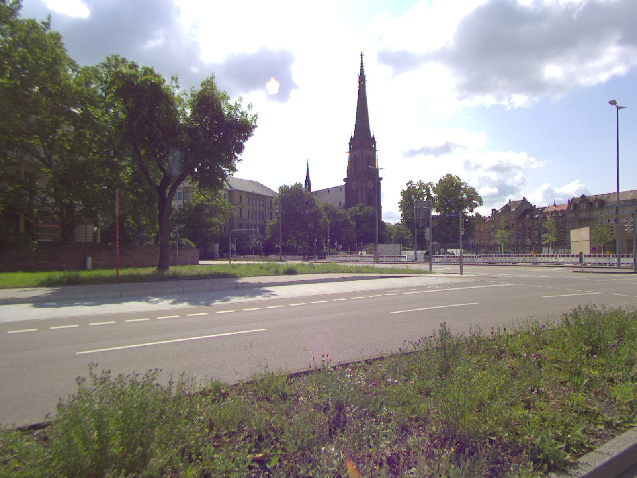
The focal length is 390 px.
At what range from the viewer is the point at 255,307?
32.0 ft

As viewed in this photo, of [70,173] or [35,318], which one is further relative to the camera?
[70,173]

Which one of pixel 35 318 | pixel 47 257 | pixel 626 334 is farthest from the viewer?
pixel 47 257

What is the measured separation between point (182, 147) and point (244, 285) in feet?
27.9

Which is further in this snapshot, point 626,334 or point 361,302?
point 361,302

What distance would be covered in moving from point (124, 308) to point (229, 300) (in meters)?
2.83

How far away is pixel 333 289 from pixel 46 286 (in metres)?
9.87

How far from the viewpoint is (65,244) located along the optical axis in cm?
3292

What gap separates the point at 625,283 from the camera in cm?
1524

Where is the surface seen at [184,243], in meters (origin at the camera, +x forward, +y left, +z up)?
(49.59, 16.98, -0.61)

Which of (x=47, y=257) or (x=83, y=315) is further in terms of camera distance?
(x=47, y=257)

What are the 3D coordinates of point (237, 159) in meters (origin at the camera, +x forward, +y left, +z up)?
(20.43, 4.22, 3.98)

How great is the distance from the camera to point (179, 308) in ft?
33.1

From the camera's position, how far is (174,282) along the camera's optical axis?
14.5m

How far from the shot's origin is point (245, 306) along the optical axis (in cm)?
1022

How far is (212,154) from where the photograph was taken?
19.6 meters

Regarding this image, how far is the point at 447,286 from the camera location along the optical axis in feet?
44.5

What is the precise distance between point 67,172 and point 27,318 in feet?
77.4

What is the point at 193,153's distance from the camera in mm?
19408

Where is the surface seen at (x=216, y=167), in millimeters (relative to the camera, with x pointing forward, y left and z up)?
(20832, 5423, 3678)

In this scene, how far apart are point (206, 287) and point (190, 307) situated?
4357 mm

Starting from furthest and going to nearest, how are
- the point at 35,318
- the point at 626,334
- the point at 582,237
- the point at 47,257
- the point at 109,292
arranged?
the point at 582,237, the point at 47,257, the point at 109,292, the point at 35,318, the point at 626,334

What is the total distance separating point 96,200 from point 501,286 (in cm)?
2852
